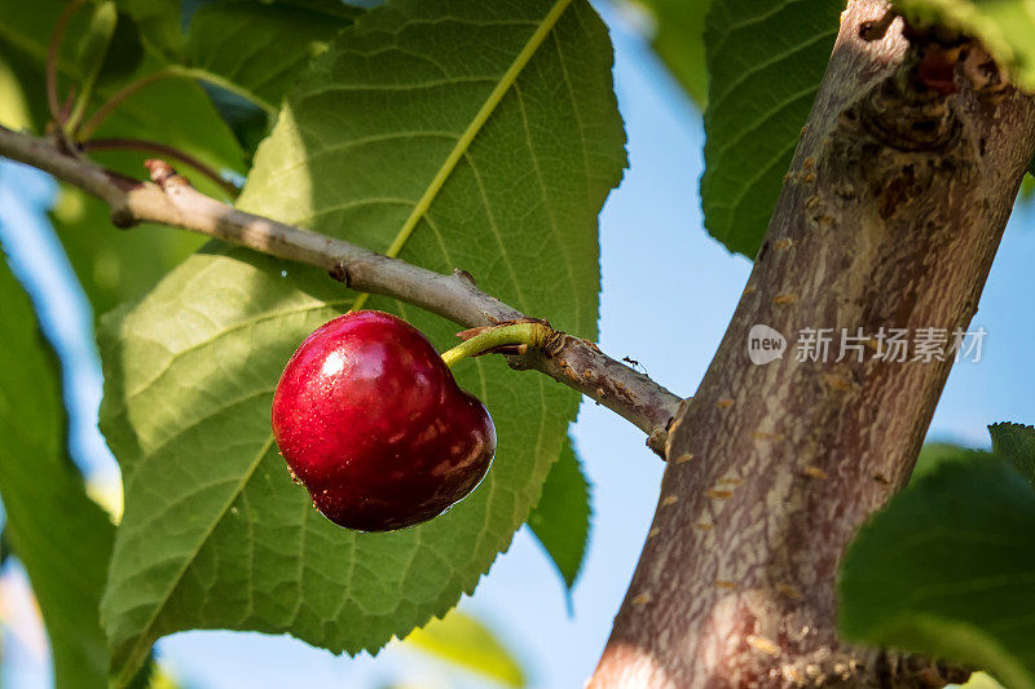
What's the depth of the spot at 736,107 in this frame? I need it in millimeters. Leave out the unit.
230
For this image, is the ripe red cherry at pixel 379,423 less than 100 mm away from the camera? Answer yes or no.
no
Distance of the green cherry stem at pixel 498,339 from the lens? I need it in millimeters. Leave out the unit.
174
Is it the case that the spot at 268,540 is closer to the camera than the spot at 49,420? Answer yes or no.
yes
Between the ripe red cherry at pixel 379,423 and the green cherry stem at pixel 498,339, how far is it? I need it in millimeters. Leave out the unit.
15
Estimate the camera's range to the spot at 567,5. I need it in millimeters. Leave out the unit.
228
